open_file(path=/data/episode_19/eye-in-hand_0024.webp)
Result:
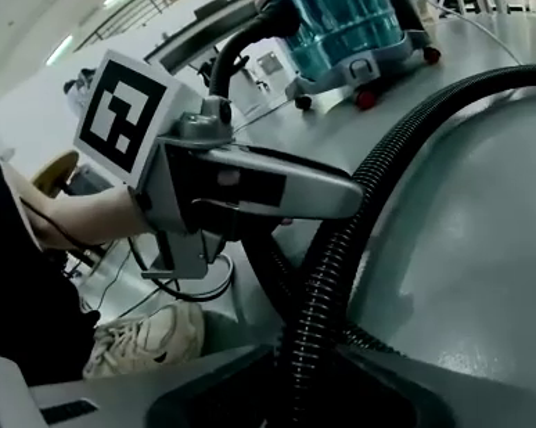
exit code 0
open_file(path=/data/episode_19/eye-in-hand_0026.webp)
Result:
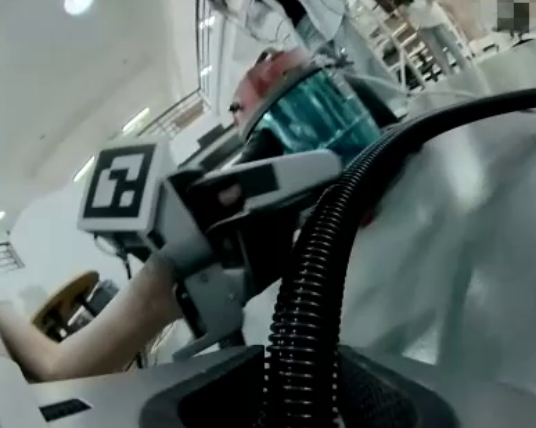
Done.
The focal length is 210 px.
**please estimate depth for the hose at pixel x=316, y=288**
Somewhere near 10.3cm.

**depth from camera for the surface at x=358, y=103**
Depth: 45.6cm.

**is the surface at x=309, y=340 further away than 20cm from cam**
no

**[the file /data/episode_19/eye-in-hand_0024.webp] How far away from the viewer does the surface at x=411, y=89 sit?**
That's 38.5cm.

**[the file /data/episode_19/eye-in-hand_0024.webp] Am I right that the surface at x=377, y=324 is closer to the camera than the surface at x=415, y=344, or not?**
no

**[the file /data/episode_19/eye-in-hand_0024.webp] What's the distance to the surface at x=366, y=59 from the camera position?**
Somewhere near 36.7cm.

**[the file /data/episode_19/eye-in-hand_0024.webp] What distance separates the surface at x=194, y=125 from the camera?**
12.9cm.

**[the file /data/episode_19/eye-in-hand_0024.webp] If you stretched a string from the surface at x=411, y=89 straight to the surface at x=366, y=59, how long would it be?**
Approximately 12.8cm.

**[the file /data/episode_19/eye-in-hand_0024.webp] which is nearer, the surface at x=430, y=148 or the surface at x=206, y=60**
Should be the surface at x=430, y=148.

